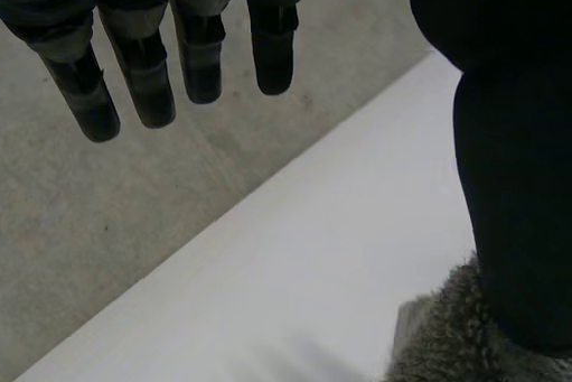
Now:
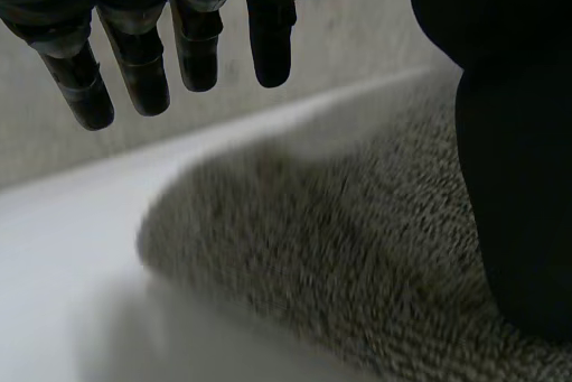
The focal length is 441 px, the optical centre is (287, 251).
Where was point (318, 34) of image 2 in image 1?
[366, 41]
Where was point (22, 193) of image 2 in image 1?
[192, 248]
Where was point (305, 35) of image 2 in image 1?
[356, 46]
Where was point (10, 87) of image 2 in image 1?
[161, 174]
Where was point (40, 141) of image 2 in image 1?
[190, 206]
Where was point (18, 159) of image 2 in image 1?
[179, 224]
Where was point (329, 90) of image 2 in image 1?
[388, 83]
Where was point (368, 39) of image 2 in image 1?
[409, 27]
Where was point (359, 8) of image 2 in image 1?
[394, 4]
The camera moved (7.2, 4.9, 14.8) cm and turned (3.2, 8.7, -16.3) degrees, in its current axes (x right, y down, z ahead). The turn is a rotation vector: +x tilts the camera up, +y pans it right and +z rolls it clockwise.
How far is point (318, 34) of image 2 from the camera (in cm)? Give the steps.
In image 1: (366, 41)
Lens distortion: small
With the camera's turn undone = (366, 41) rotated by (-3.2, -8.7, 16.3) degrees = (348, 95)
Shift in y = 95 - 34 = 61 px
Pixels from centre = 95 - 251 = -156 px
Depth = (focal length * move down - pixels from centre * move ahead) / shift = (441 * 4.9 - (-156) * 14.8) / 61 = (2160.9 - (-2308.8)) / 61 = 4469.7 / 61 = 73.3 cm
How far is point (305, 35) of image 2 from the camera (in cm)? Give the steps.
In image 1: (356, 46)
Lens distortion: small
With the camera's turn undone = (356, 46) rotated by (-3.2, -8.7, 16.3) degrees = (337, 96)
Shift in y = 96 - 35 = 61 px
Pixels from centre = 96 - 251 = -155 px
Depth = (focal length * move down - pixels from centre * move ahead) / shift = (441 * 4.9 - (-155) * 14.8) / 61 = (2160.9 - (-2294)) / 61 = 4454.9 / 61 = 73.0 cm
